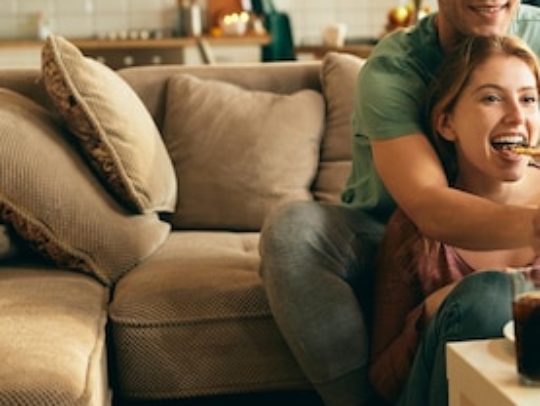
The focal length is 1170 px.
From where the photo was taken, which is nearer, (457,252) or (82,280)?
(457,252)

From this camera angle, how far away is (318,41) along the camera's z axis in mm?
7918

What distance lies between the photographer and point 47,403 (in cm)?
172

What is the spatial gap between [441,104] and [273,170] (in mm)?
884

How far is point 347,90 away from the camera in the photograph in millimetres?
2918

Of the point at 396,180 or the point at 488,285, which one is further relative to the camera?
the point at 396,180

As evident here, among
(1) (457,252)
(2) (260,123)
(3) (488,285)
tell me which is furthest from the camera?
(2) (260,123)

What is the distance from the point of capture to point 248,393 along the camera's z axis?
7.33 feet

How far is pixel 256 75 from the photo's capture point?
3.04 m

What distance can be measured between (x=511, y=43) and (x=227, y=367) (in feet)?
2.63

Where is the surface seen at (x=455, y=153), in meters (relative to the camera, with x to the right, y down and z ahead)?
(0.32, -0.09, 2.01)

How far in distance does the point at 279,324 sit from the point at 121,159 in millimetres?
584

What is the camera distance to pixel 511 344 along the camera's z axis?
1.47m

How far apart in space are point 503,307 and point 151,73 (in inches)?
63.0

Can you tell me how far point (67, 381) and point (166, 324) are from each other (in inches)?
18.0

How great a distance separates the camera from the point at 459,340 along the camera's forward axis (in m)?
1.67

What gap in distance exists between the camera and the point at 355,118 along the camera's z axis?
2181mm

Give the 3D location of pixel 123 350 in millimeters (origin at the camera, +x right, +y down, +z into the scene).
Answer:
(-267, 271, 2197)

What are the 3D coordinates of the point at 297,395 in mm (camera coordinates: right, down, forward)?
(52, 368, 2252)

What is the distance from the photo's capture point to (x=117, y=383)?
2215 millimetres

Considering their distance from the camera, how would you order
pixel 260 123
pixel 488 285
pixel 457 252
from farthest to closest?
pixel 260 123 > pixel 457 252 > pixel 488 285

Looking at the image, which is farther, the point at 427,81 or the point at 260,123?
the point at 260,123

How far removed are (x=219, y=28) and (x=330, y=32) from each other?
2.95ft
